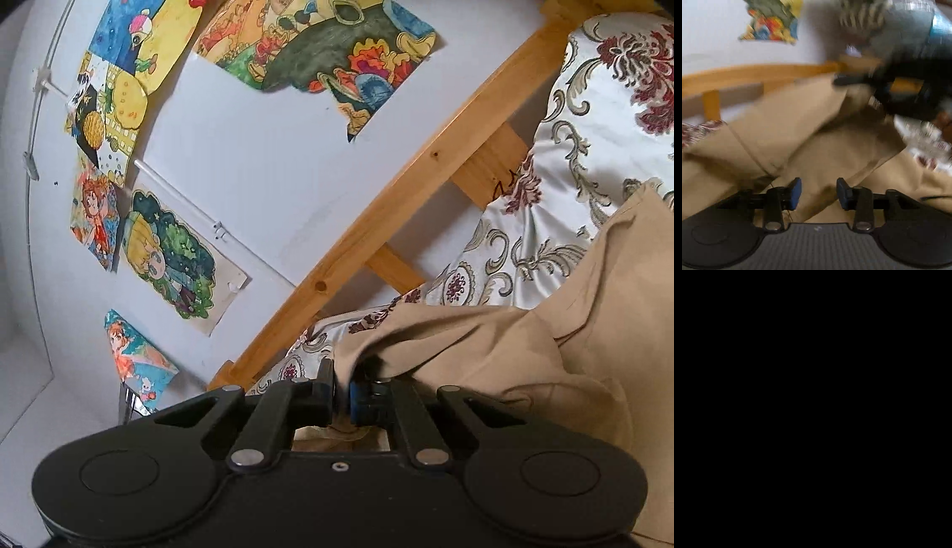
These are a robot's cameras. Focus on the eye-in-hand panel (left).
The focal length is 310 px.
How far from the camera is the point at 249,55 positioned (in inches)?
16.21

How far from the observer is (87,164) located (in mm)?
580

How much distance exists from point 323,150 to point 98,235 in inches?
28.53

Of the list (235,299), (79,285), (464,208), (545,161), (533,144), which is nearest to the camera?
(545,161)

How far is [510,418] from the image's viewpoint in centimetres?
6.7

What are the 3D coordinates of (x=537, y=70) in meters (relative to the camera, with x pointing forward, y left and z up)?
(0.262, -0.253, 0.281)

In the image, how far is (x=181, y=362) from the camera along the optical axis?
844 mm

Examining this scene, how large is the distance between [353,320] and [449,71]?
0.435 m

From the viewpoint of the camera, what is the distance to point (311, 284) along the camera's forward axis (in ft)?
1.745

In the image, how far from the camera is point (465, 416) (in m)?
0.069

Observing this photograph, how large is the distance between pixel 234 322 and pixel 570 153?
2.420 ft

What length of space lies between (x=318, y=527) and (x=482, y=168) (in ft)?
1.384

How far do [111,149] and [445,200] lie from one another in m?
0.744

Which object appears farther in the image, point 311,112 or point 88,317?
point 88,317

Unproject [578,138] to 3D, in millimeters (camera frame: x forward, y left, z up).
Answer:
(212, -238, 150)

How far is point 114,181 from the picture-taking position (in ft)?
1.914

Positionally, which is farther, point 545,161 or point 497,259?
point 497,259

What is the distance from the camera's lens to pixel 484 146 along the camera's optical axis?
34.2 cm

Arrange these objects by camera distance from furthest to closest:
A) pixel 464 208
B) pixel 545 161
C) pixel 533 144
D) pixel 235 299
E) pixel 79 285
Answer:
pixel 79 285
pixel 235 299
pixel 464 208
pixel 533 144
pixel 545 161

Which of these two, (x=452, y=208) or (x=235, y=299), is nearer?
(x=452, y=208)

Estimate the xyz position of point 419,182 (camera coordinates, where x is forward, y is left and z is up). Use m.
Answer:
(0.395, -0.107, 0.146)

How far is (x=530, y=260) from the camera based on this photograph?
279 millimetres

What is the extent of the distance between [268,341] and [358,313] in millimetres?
217
